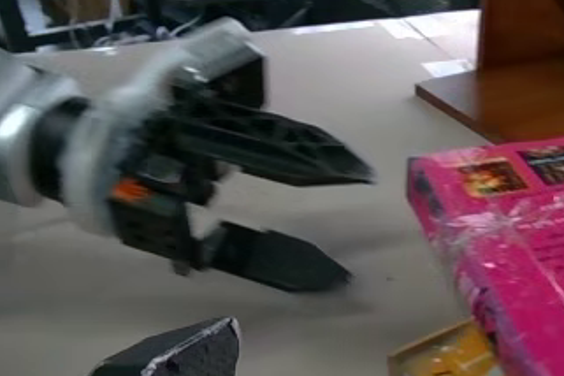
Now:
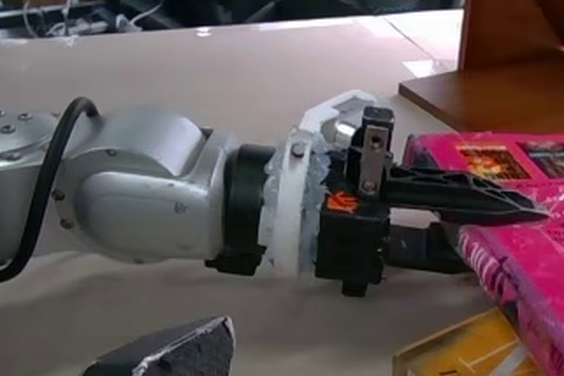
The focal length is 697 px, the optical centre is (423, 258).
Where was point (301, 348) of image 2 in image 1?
[302, 349]
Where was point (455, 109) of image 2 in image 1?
[471, 109]
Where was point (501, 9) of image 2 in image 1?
[519, 7]
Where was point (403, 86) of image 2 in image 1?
[419, 87]
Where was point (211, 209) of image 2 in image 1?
moved
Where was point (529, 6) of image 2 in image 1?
[548, 2]
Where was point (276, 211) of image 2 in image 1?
moved
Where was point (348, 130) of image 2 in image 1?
moved
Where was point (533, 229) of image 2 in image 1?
moved
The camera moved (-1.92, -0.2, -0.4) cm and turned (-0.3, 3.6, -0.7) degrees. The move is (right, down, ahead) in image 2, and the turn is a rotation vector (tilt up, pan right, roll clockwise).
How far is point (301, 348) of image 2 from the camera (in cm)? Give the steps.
In image 1: (302, 349)
Lens distortion: small
Corrected for the turn = (302, 349) rotated by (0.3, -3.6, 0.7) degrees = (255, 345)
Parallax in x = 255 - 301 = -46 px
Pixels from centre = 255 - 423 = -168 px
Depth = (focal length * move right - pixels from centre * move ahead) / parallax = (697 * (-1.92) - (-168) * (-0.4)) / (-46) = (-1338.24 - 67.2) / (-46) = -1405.44 / (-46) = 30.6 cm
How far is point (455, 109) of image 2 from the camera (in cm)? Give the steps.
In image 1: (471, 109)
Lens distortion: small
Corrected for the turn = (471, 109) rotated by (0.3, -3.6, 0.7) degrees = (429, 106)
Parallax in x = 429 - 455 = -26 px
Pixels from centre = 429 - 423 = 6 px
Depth = (focal length * move right - pixels from centre * move ahead) / parallax = (697 * (-1.92) - 6 * (-0.4)) / (-26) = (-1338.24 - (-2.4)) / (-26) = -1335.84 / (-26) = 51.4 cm
